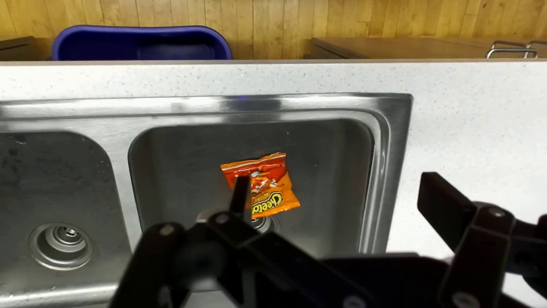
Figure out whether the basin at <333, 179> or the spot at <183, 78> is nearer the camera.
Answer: spot at <183, 78>
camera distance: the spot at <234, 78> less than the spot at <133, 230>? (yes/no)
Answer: Yes.
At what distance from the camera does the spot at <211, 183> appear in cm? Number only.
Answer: 60.4
